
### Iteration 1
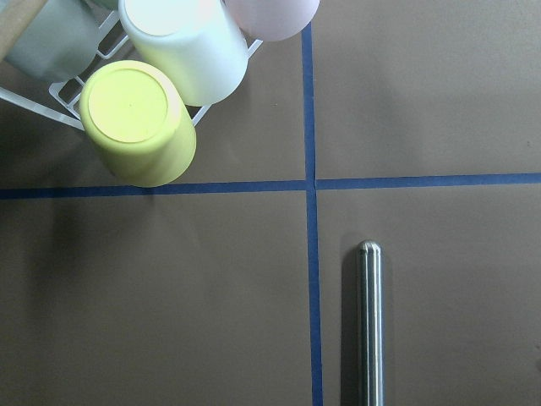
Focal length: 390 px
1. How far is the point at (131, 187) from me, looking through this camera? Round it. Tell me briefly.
0.38 m or so.
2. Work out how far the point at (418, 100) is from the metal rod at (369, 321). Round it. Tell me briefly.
roughly 0.21 m

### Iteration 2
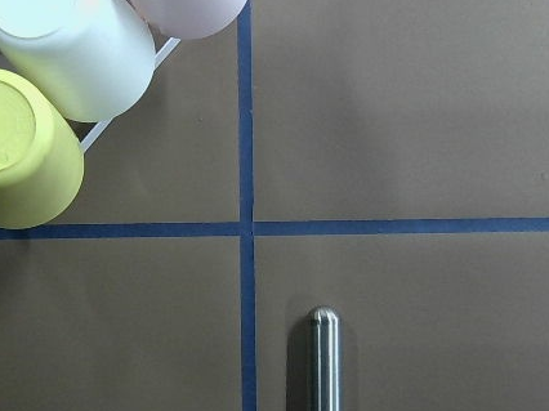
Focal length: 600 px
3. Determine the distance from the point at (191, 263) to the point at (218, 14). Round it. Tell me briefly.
It's about 0.17 m.

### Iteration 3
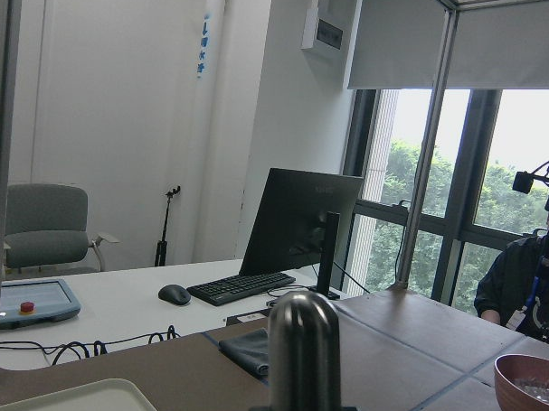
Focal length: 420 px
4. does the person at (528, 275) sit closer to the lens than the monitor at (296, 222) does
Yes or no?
No
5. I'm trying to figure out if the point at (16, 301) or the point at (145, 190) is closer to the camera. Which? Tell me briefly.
Closer: the point at (16, 301)
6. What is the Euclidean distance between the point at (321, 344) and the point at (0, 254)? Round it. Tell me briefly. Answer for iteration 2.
Estimated: 0.23 m.
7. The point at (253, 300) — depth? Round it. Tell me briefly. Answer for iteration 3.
I'd estimate 1.38 m.
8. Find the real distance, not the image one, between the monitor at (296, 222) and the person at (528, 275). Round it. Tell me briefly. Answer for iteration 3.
About 1.21 m.
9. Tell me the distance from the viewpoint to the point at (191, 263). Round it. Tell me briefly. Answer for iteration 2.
0.41 m from the camera.
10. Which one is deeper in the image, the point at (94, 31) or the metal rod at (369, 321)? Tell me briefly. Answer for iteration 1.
That's the metal rod at (369, 321).
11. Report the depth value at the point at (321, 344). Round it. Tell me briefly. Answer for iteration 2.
That's 0.39 m.
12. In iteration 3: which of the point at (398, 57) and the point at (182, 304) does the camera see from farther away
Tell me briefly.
I think the point at (398, 57).
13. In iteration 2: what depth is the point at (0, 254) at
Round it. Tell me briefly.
Maybe 0.41 m.
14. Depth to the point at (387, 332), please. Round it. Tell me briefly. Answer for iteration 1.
It's 0.37 m away.
